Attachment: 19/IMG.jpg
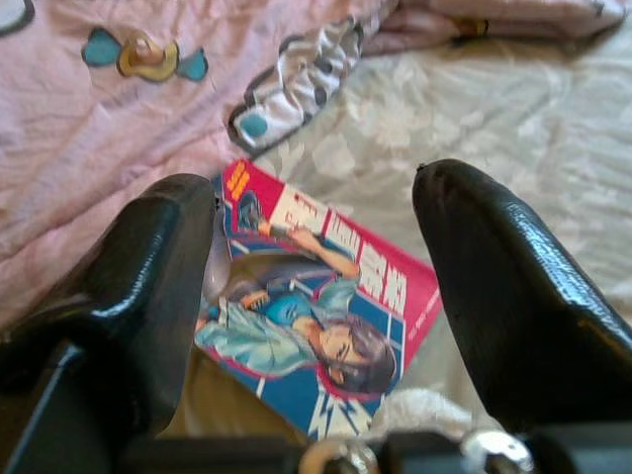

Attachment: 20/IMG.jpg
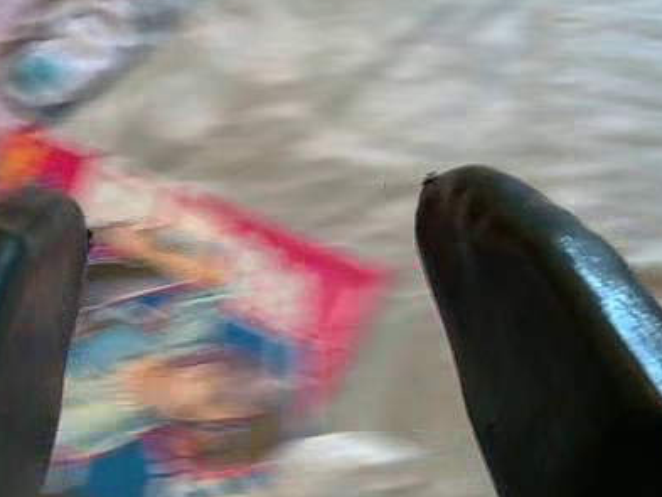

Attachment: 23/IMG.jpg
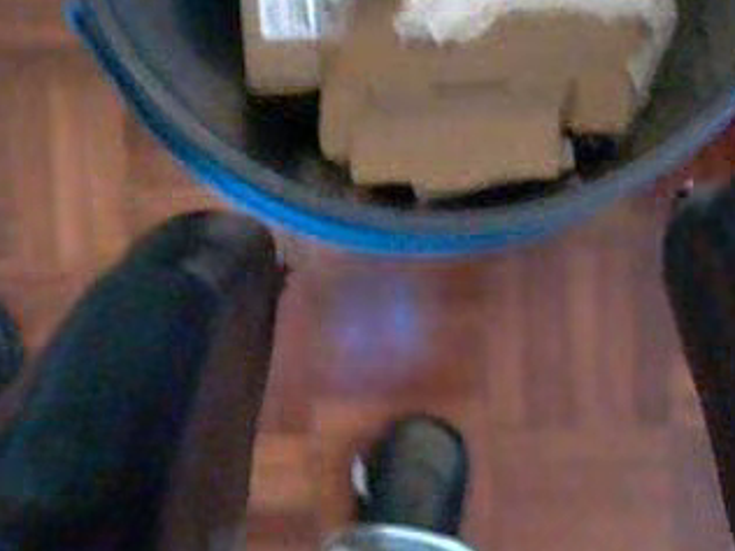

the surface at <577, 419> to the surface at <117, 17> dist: 41.7 centimetres
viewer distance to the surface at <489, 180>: 43.8 centimetres
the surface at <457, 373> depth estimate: 65.2 centimetres
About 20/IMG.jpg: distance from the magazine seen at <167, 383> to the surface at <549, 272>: 20.5 centimetres
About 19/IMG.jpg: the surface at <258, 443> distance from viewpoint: 5.0 centimetres
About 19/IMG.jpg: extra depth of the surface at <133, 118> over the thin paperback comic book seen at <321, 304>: 9.9 centimetres
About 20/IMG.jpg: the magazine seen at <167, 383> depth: 25.0 centimetres
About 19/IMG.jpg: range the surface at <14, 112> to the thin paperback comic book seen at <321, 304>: 32.4 centimetres
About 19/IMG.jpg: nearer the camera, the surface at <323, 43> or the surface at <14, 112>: the surface at <14, 112>
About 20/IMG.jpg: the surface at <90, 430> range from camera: 23.3 centimetres
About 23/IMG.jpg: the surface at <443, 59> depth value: 49.4 centimetres
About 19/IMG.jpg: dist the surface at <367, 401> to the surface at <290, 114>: 27.5 centimetres
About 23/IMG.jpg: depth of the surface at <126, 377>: 6.6 centimetres
